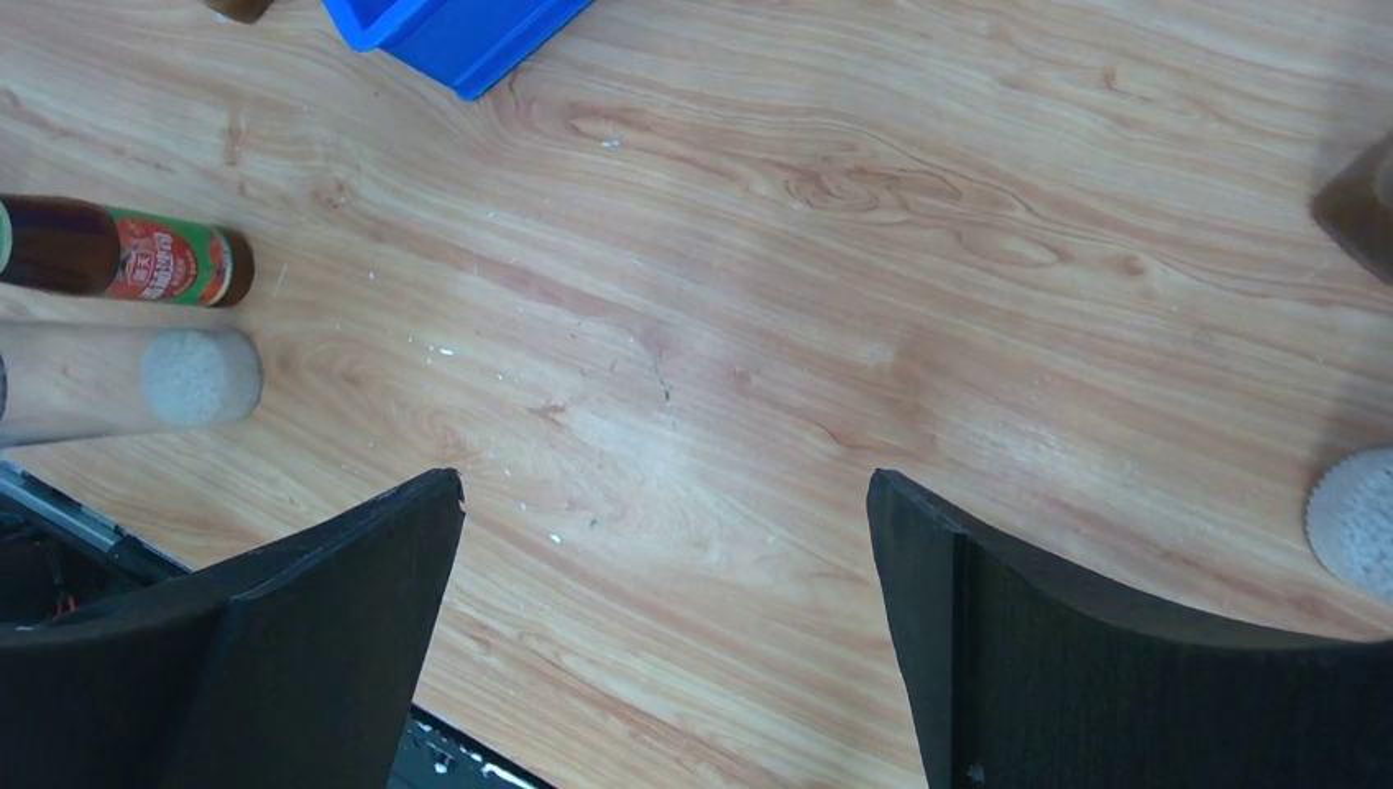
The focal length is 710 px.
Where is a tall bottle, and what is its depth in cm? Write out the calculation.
Position in the image: (84, 247)
Opposite edges: (121, 297), (129, 210)
Apparent size = sqrt((129 - 121)**2 + (297 - 210)**2) = 87 px
Actual size ~ 4.8 cm
Depth = focal length * actual size / apparent size = 710 * 4.8 / 87 = 39.2 cm
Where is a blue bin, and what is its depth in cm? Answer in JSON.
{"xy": [462, 40], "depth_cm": 34.5}
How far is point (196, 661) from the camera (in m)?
0.07
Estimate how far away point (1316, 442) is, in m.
0.29
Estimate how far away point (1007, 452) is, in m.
0.33
